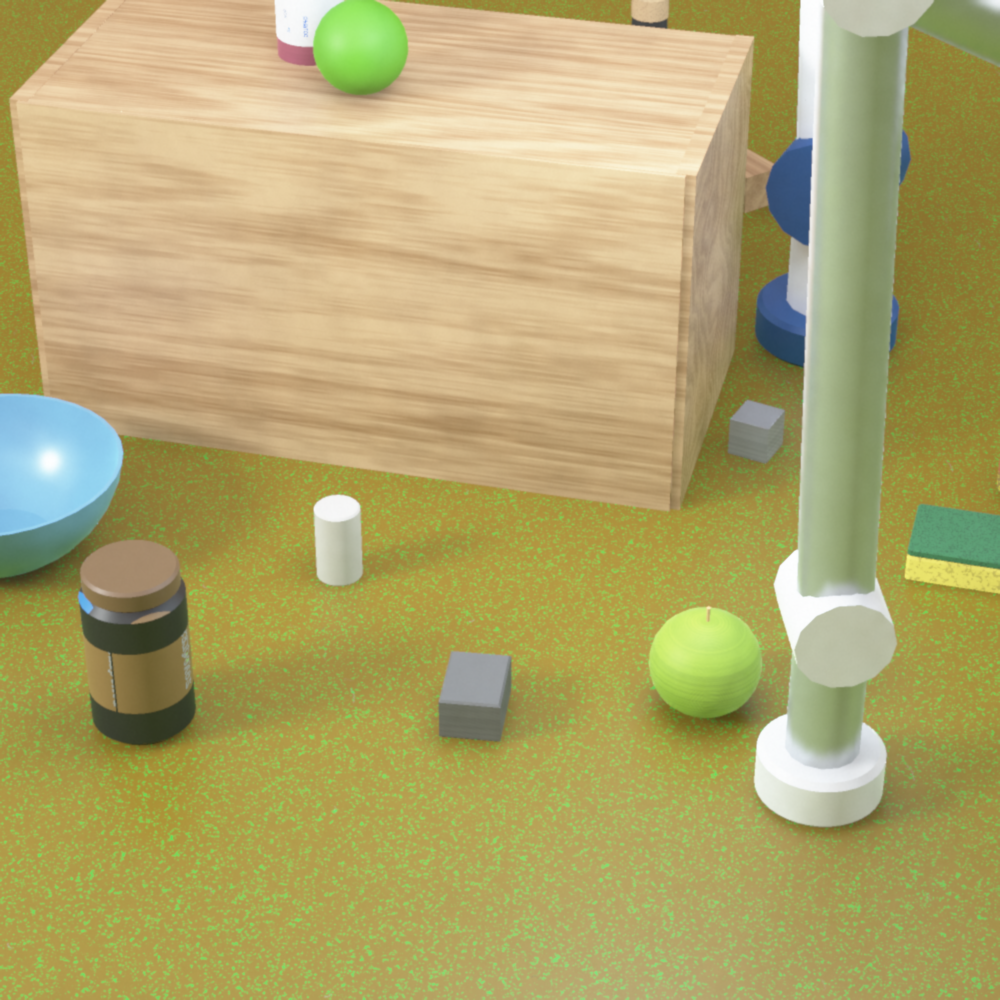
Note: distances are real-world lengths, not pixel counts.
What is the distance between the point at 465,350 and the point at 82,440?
28.4cm

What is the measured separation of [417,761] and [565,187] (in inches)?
15.84

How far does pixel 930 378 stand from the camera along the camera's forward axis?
1.95 meters

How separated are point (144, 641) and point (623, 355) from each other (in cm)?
41.4

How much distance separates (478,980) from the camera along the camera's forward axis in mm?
1402

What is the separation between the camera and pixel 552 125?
1.71m

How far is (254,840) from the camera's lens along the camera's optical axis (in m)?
1.50

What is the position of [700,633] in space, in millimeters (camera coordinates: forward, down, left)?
(1566, 84, -126)

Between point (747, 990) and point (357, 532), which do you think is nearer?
point (747, 990)

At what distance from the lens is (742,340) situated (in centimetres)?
200.1

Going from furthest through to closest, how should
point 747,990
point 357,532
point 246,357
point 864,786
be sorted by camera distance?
point 246,357 → point 357,532 → point 864,786 → point 747,990

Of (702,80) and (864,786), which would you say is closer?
(864,786)

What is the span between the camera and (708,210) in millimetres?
1730

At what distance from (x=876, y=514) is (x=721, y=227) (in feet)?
1.48

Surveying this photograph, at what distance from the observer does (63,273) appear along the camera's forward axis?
5.950ft

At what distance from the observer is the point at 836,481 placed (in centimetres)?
138.7

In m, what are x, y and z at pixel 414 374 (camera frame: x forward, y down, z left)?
(1.786, -0.090, 0.061)
